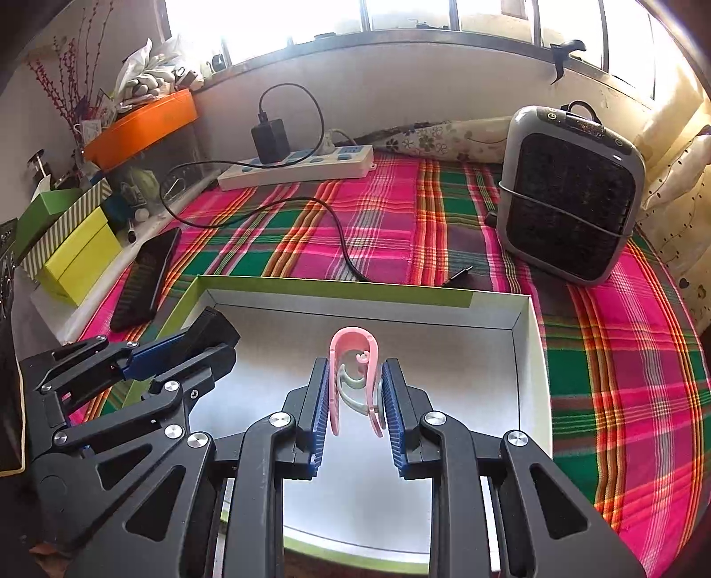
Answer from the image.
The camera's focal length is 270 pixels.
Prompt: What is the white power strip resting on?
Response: It is resting on the plaid cloth.

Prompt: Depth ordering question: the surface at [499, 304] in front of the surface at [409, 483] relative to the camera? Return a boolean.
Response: false

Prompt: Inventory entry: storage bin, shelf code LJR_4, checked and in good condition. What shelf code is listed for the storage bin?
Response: LJR_4

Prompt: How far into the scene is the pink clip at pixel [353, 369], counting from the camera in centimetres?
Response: Roughly 12.1cm from the viewpoint.

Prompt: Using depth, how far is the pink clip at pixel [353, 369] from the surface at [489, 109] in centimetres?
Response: Estimated: 43.8cm.

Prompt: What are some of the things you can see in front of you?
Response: A pink clip, a shallow box, a phone, a power strip and a plaid cloth.

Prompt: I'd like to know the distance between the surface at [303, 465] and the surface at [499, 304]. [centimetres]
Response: It's about 14.1cm.

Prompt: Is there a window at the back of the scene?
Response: Yes, there is a window along the back wall.

